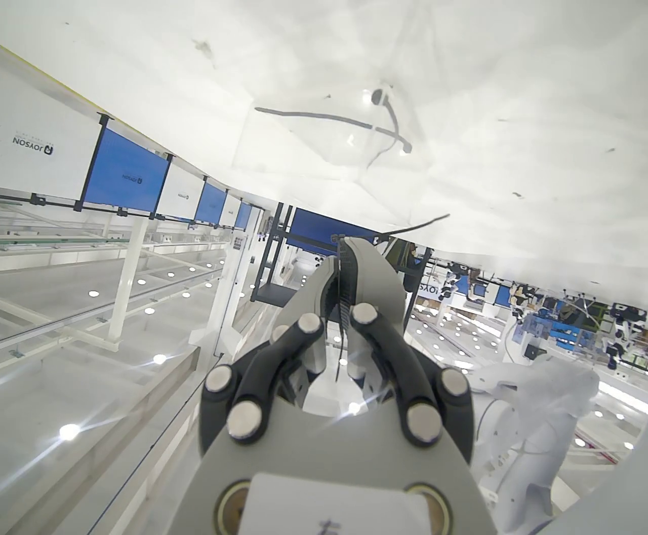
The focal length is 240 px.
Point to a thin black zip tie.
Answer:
[341,339]

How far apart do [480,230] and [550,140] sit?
0.20 metres

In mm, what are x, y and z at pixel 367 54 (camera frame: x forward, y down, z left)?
(84, -72, -12)

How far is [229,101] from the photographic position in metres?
0.15

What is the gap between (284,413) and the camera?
6.3 cm

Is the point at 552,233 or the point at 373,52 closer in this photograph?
the point at 373,52

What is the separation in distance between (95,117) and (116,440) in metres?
4.42

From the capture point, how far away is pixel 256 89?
127 millimetres

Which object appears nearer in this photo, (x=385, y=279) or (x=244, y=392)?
(x=244, y=392)

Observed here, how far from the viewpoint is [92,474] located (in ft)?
9.18

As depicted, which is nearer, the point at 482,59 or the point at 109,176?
the point at 482,59

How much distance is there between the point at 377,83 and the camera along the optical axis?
0.10 m

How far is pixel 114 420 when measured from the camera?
322.1 centimetres

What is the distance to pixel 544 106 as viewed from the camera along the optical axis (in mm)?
81

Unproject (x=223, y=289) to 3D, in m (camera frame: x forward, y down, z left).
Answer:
(5.410, 0.765, 2.463)

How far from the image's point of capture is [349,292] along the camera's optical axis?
4.43 inches

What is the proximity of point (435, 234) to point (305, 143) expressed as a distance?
274mm

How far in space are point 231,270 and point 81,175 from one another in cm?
326.2
